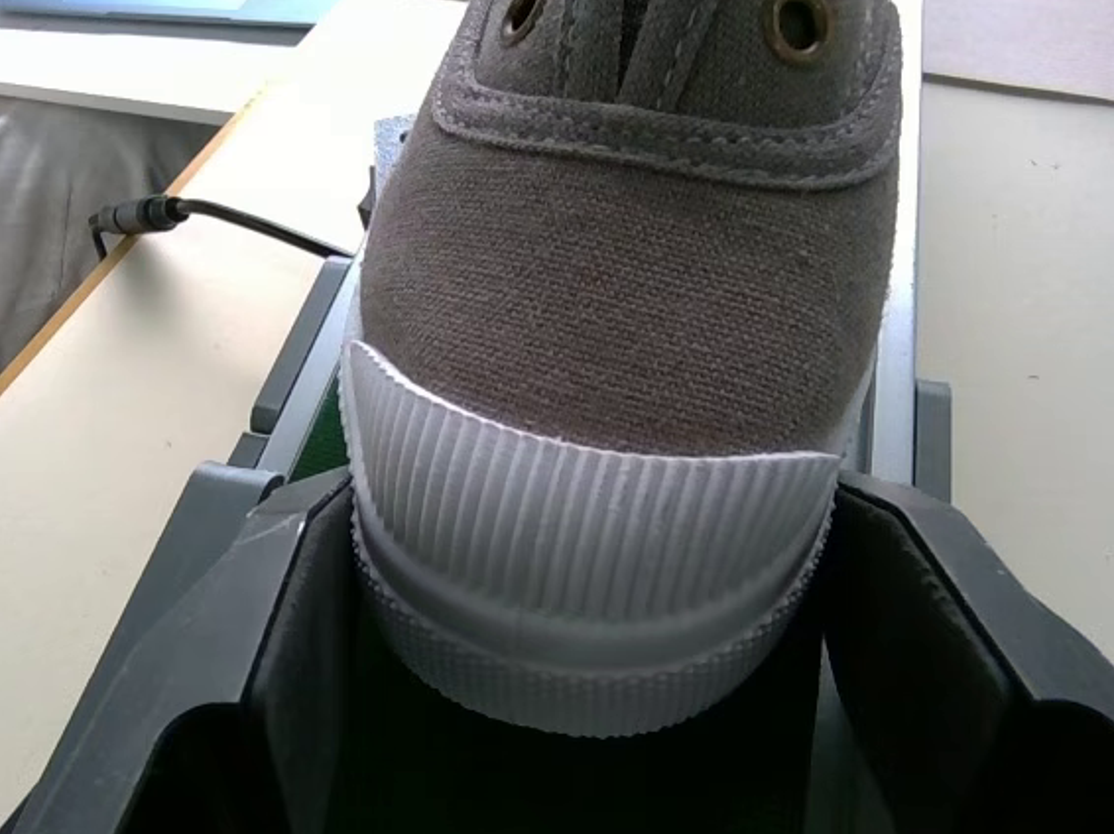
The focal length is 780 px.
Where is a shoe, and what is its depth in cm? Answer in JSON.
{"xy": [605, 366], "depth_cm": 7.0}
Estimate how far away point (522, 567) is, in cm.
7.1
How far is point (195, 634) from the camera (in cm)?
6.4
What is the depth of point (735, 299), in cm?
7.0
